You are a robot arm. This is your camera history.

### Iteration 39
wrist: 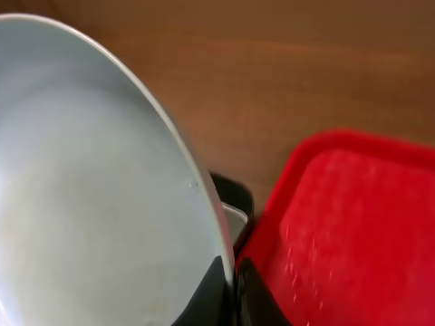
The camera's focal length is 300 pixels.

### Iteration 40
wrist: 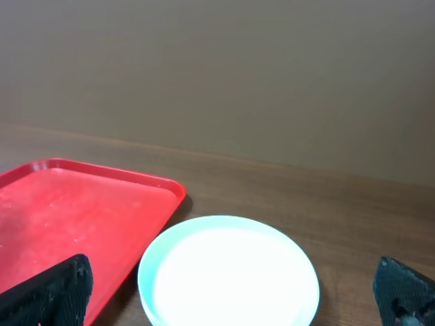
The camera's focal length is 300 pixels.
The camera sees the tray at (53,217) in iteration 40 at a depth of 41 centimetres.
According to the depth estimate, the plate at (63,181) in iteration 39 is 13 centimetres from the camera.
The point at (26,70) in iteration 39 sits 12 centimetres from the camera.
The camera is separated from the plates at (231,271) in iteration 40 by 33 centimetres.
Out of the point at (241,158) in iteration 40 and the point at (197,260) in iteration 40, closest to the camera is the point at (197,260) in iteration 40.
